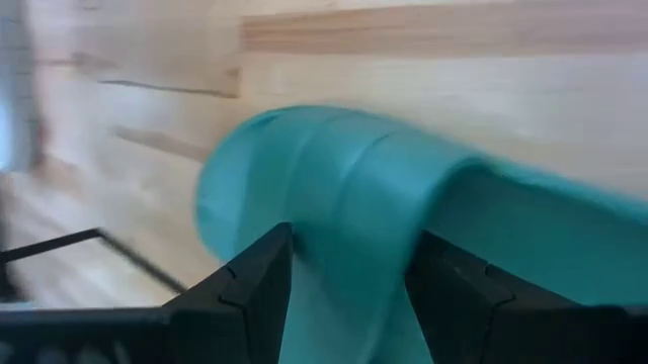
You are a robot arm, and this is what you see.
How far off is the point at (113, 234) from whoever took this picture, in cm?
The point at (113, 234) sits about 31.7 centimetres away.

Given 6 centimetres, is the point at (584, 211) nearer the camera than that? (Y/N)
N

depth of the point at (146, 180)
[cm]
That's 26.2 centimetres.

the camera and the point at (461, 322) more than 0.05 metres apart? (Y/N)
Y

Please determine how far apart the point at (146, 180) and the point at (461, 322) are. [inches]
About 10.2 inches.

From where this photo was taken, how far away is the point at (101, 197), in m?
0.315 metres from the camera.

